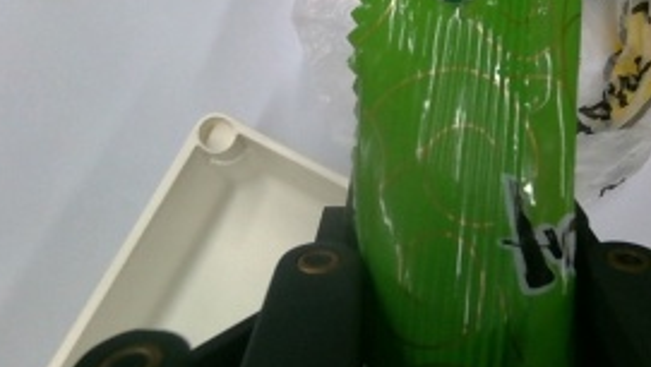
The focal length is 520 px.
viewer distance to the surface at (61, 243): 31.5 cm
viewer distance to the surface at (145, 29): 32.7 cm
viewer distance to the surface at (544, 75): 7.4 cm
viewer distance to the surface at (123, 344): 6.8 cm
